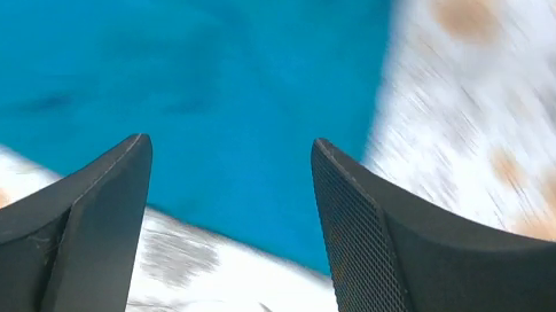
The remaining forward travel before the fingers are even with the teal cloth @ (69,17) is 7 inches.
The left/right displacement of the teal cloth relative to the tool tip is 5 inches left.
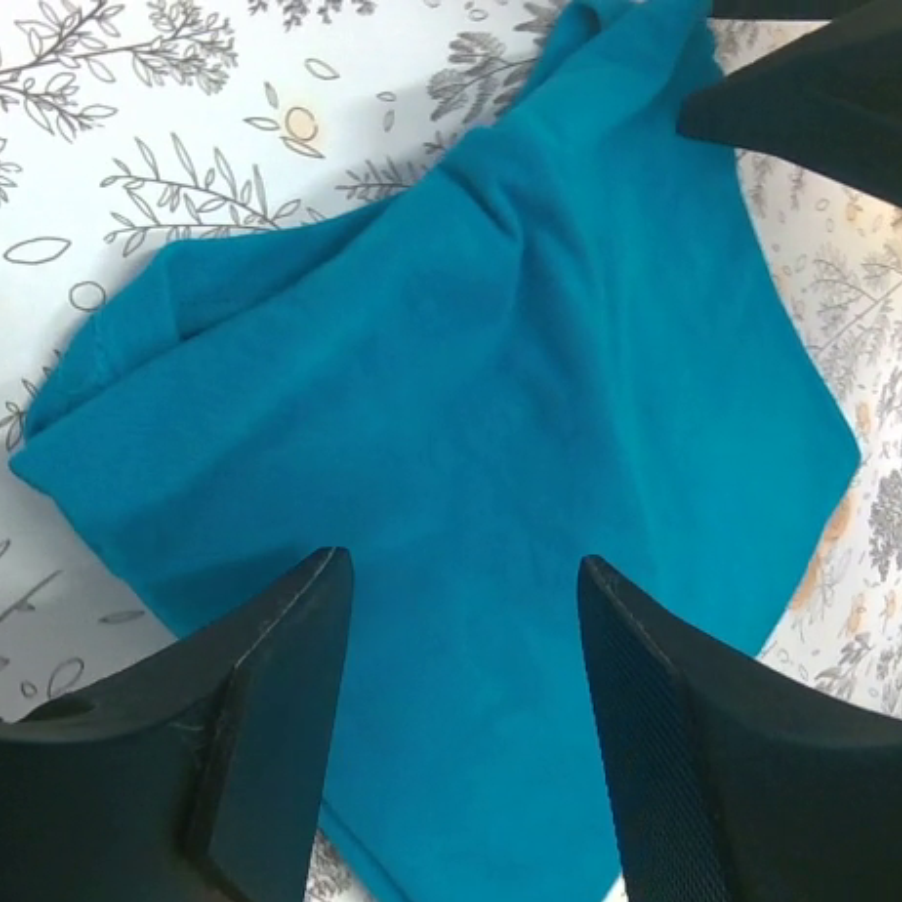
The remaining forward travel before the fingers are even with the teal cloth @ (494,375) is 2 inches.
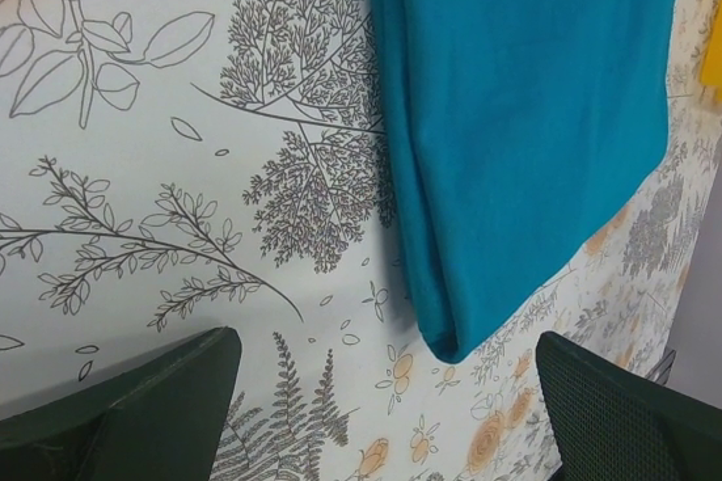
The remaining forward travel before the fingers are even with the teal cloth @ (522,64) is 4 inches.
